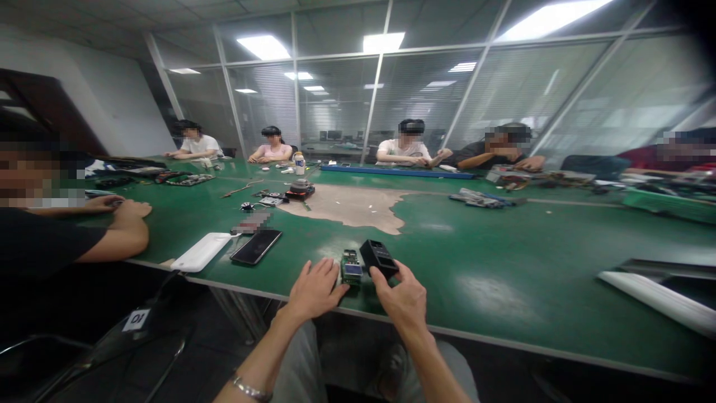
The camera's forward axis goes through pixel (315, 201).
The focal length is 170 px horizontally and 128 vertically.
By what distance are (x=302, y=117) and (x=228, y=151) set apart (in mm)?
5826

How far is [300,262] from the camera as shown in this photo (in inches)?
17.42

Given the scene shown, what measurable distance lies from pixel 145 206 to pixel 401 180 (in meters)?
1.552

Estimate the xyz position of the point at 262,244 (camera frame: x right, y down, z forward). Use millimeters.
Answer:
(-156, 168, 507)

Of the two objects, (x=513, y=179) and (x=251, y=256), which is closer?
(x=251, y=256)

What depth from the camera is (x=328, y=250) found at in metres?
0.490

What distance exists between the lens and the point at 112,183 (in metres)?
1.145

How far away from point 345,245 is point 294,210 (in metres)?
0.305

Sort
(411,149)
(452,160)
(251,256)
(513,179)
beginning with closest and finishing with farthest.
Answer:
(251,256) → (513,179) → (411,149) → (452,160)

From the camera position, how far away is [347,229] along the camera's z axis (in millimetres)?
601

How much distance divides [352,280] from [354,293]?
3.3 centimetres

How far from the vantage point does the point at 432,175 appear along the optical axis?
4.312ft

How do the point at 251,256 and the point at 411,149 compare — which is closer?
the point at 251,256

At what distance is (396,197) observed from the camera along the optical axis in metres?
0.932

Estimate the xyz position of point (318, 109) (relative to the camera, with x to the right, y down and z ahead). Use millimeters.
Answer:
(90, -5096, 7285)

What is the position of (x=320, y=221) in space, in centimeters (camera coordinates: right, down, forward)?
(1.6, 10.3, 64.7)

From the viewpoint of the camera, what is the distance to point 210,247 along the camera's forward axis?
466 millimetres

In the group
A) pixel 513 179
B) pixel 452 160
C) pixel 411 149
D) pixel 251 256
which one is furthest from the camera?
pixel 452 160

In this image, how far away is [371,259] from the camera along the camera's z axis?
1.232ft

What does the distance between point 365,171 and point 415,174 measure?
14.73 inches

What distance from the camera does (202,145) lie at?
2.480 meters

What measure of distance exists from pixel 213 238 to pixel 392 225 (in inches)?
23.50
